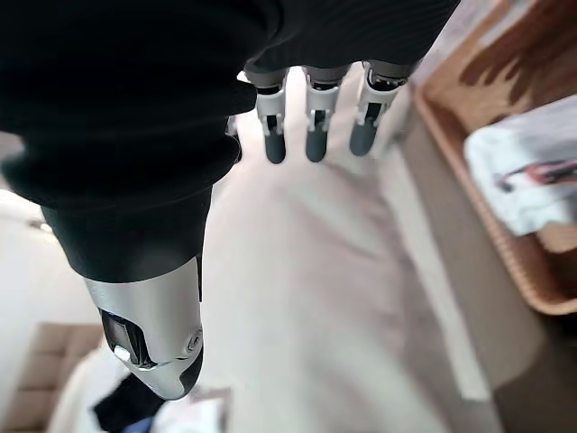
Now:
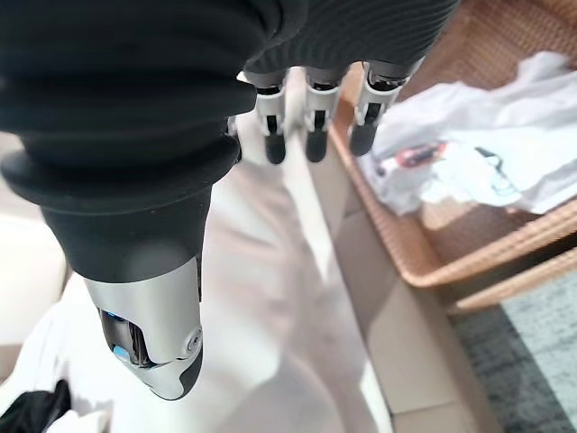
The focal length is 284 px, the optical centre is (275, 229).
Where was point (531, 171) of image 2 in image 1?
out of view
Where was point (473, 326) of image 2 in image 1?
out of view
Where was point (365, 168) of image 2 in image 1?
[483, 183]
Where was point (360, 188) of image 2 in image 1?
[478, 205]
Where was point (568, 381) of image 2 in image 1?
out of view
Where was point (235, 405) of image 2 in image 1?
[350, 412]
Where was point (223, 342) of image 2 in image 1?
[334, 347]
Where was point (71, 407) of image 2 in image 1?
hidden
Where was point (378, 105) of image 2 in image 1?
on the gripper
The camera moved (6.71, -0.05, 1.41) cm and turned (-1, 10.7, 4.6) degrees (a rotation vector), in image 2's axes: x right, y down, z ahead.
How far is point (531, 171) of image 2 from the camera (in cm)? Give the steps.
Same point in image 1: out of view, so can't triangulate
Estimated depth: about 30.0 cm
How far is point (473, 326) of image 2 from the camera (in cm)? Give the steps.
Same point in image 1: out of view, so can't triangulate
Estimated depth: about 43.5 cm
